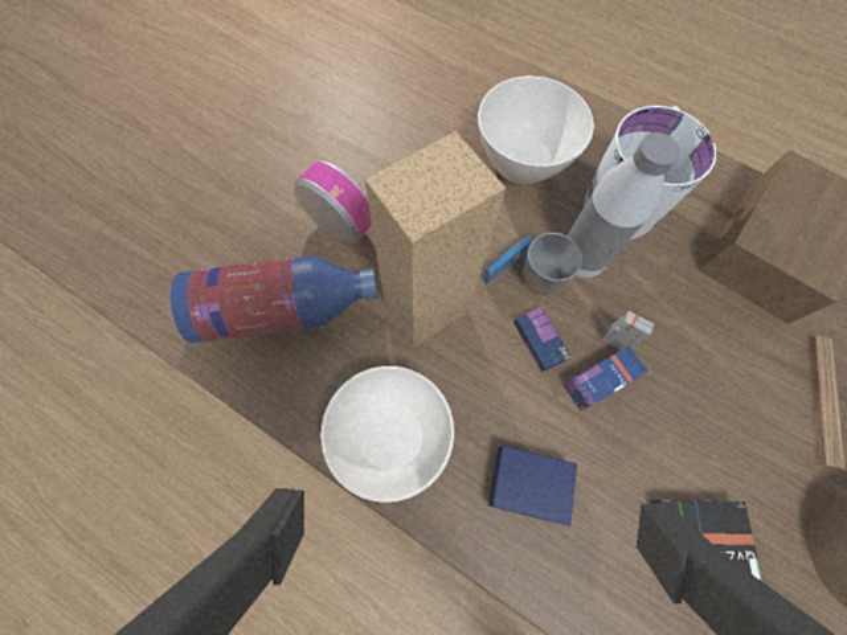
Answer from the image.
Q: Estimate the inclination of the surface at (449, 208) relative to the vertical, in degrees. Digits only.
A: 90
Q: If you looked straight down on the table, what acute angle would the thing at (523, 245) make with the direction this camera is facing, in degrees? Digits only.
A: 47
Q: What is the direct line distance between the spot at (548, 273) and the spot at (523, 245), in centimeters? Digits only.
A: 4.4
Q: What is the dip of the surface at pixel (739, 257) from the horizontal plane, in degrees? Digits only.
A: 90
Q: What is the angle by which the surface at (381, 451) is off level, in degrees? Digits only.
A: 0
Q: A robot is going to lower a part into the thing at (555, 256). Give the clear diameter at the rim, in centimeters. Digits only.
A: 5.0
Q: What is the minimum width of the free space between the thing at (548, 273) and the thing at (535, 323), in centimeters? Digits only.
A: 1.5
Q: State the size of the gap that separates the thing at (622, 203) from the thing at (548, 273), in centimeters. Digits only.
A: 0.5
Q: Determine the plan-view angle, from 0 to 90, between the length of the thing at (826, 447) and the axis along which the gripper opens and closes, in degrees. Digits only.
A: 79
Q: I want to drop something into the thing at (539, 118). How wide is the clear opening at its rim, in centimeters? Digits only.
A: 12.0
